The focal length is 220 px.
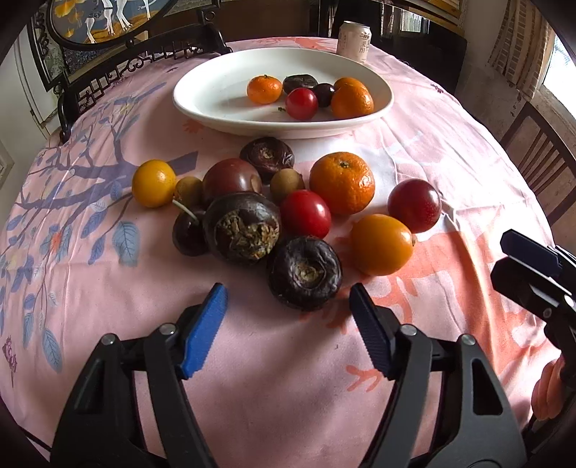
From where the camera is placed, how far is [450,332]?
0.107m

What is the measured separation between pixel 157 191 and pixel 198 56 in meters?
0.441

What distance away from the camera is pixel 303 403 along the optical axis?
0.089 metres

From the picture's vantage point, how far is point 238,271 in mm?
128

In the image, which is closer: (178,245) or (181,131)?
(178,245)

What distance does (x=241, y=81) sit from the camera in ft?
0.828

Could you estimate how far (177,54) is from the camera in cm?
32.3

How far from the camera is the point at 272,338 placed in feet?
0.356

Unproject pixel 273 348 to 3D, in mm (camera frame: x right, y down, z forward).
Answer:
(-8, 64, 106)

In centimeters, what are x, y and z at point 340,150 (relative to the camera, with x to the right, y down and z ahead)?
(4.7, -7.0, 18.7)

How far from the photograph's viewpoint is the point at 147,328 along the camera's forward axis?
0.106 metres

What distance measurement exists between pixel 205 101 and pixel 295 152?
5.42 inches

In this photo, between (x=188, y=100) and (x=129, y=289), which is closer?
(x=129, y=289)

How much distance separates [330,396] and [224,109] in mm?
263

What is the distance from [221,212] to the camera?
0.339 feet

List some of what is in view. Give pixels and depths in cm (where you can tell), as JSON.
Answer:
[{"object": "white oval plate", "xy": [202, 104], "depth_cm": 20.9}, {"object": "drink can", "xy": [355, 41]}, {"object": "orange-yellow fruit", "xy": [382, 244], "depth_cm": 10.8}, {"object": "red plum", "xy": [414, 205], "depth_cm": 12.4}, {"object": "mandarin", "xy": [342, 182], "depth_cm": 12.8}, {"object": "red tomato-like fruit", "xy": [305, 214], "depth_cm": 12.3}]

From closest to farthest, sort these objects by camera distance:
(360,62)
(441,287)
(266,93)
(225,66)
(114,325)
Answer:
(114,325), (441,287), (266,93), (225,66), (360,62)

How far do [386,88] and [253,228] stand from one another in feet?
0.779
